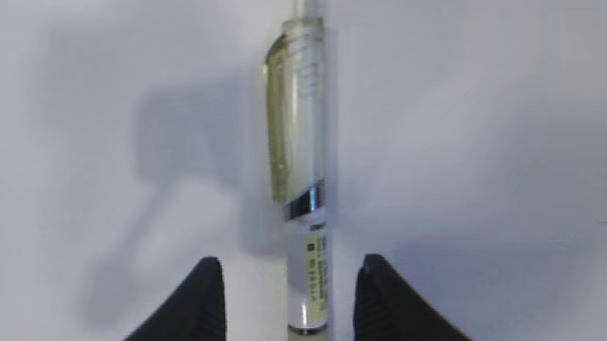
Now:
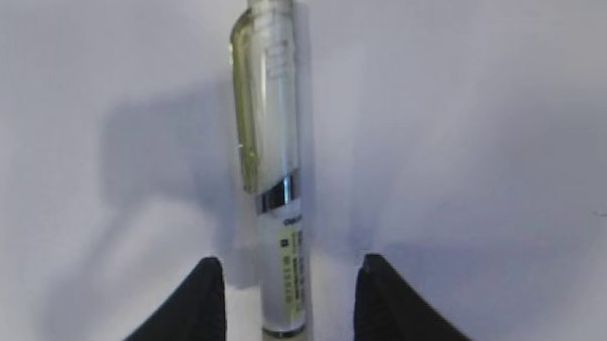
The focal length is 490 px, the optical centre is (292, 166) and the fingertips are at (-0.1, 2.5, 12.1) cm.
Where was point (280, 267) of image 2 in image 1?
[307, 269]
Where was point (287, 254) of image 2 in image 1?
[313, 257]
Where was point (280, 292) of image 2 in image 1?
[306, 292]
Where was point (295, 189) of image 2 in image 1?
[321, 198]
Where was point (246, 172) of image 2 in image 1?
[276, 183]
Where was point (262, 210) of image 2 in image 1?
[290, 217]
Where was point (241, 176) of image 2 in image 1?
[271, 185]
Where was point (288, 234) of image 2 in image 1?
[314, 239]
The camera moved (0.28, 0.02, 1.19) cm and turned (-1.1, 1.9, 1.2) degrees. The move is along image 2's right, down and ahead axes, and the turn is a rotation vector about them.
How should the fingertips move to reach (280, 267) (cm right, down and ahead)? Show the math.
Match in image 1: (307, 269)
Lens distortion: small, but there's too little parallax to triangulate reliably
Depth ≈ 12.4 cm
Right of the camera = (x − centre x) × depth ÷ focal length = (280 − 292) × 12.4 ÷ 490 = -0.3 cm
Down from the camera = (y − centre y) × depth ÷ focal length = (267 − 166) × 12.4 ÷ 490 = 2.6 cm
Offset = (right, down, depth) − fingertips = (-0.3, 2.6, 12.4) − (-0.1, 2.5, 12.1) = (-0.2, 0.1, 0.3) cm
Would the fingertips close on that exact spot? yes
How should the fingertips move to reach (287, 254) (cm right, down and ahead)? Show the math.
Match in image 1: (313, 257)
Lens distortion: small
Corrected for the turn = (313, 257) rotated by (1.1, -1.9, -1.2) degrees = (298, 247)
Parallax in x = 298 − 287 = 11 px
Pixels from centre = 298 − 292 = 6 px
Depth = (focal length × move right − pixels from centre × move ahead) ÷ parallax = (490 × 0.28 − 6 × 1.19) ÷ 11 = (137.2 − 7.14) ÷ 11 = 130.06 ÷ 11 = 11.8 cm
Right of the camera = (x − centre x) × depth ÷ focal length = (287 − 292) × 11.8 ÷ 490 = -0.1 cm
Down from the camera = (y − centre y) × depth ÷ focal length = (254 − 166) × 11.8 ÷ 490 = 2.1 cm
Offset = (right, down, depth) − fingertips = (-0.1, 2.1, 11.8) − (-0.1, 2.5, 12.1) = (0.0, -0.4, -0.3) cm
Would the fingertips close on that exact spot? yes
